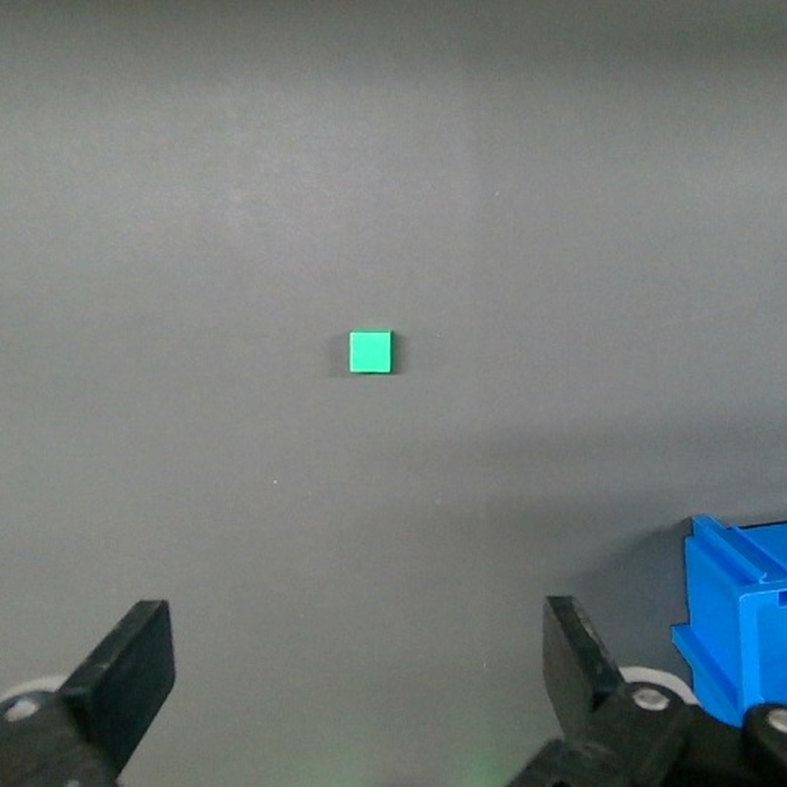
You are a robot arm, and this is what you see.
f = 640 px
<question>Seen from my wrist camera, is the green cube above or below my line, and how far, in inches?</question>
<answer>3.0 up</answer>
<question>Approach-axis distance from fingertips to the green cube, please. Give it in inches.</question>
<answer>16.1</answer>
